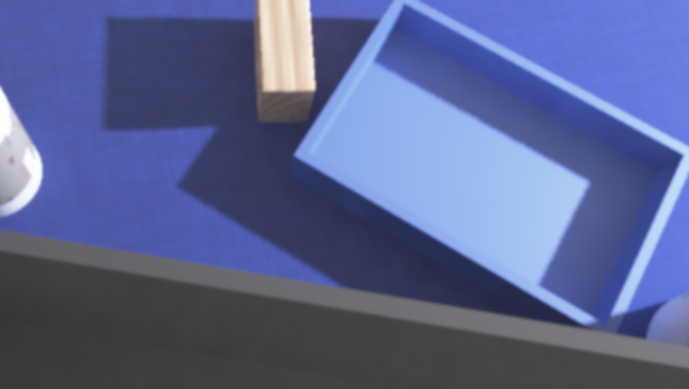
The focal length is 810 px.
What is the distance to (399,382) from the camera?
0.380m

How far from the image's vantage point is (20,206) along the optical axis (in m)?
0.404

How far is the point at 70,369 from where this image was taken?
15.02 inches

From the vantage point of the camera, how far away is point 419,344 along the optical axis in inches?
11.02

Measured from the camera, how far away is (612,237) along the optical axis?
445mm

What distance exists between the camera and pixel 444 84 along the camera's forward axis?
1.510 ft

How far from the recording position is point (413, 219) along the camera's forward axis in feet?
1.324
